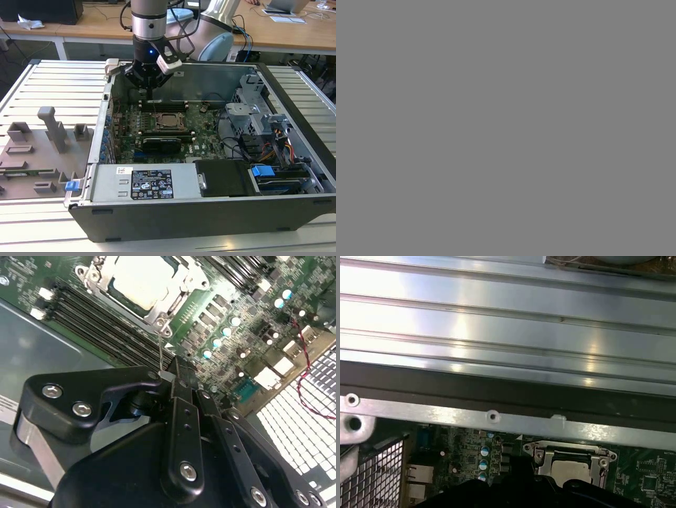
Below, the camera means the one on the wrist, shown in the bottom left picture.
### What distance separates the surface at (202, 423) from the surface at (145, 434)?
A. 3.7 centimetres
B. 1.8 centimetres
A

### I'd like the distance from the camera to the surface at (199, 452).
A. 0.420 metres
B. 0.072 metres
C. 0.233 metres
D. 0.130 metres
B

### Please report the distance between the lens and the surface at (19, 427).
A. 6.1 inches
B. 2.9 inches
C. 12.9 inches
B

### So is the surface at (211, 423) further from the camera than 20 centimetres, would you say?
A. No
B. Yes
A

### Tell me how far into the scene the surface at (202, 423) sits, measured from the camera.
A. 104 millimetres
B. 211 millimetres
A

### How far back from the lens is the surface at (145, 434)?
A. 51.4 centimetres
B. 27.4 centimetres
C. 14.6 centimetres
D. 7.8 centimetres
D

